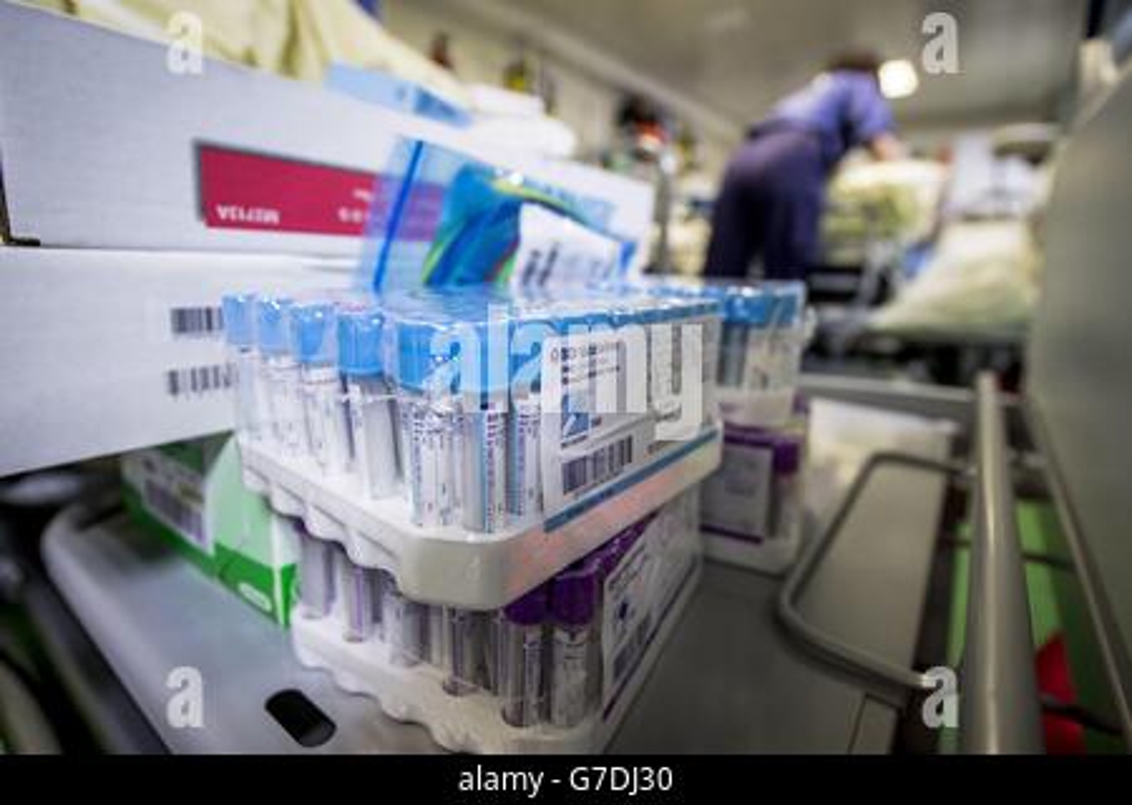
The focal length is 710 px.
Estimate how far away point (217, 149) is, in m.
0.34
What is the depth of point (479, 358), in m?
0.23
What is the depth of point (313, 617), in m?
0.35
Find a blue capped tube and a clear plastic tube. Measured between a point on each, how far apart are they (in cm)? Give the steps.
Blue capped tube: at (428, 418), depth ≈ 24.2 cm
Clear plastic tube: at (574, 642), depth ≈ 27.9 cm
Difference in the image plane ≈ 10.3 cm
Depth difference = 27.9 − 24.2 = 3.7 cm
Distance = √(difference in the image plane² + depth difference²) = √(10.3² + 3.7²) = 10.9 cm
